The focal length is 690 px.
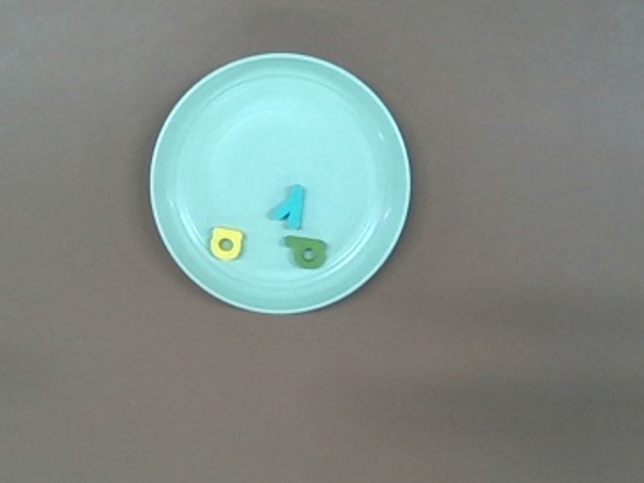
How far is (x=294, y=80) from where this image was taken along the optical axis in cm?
52.6

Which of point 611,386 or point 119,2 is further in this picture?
point 611,386

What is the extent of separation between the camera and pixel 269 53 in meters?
0.534

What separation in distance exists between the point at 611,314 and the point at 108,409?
429 millimetres

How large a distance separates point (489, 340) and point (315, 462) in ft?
0.593

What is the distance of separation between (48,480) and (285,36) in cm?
42.9

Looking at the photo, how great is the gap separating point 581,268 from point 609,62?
162 mm

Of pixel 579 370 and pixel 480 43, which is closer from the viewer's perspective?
pixel 480 43

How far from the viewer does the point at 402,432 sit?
1.919ft

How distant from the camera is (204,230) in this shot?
0.546 m

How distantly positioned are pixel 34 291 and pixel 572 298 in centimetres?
44.5

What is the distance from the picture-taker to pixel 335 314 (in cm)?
56.7

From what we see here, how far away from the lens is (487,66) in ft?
1.778

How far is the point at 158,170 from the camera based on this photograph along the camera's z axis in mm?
521

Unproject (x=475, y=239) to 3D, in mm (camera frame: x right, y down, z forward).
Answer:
(123, -1, 562)

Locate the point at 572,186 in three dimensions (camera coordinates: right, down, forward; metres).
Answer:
(0.199, -0.043, 0.558)

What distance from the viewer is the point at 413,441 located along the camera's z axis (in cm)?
58.6

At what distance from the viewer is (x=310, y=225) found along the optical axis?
0.551 meters

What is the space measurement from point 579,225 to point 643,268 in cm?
6.5

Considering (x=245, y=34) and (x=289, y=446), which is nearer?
(x=245, y=34)

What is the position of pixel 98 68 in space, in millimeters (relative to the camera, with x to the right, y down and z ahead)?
(-175, -136, 531)
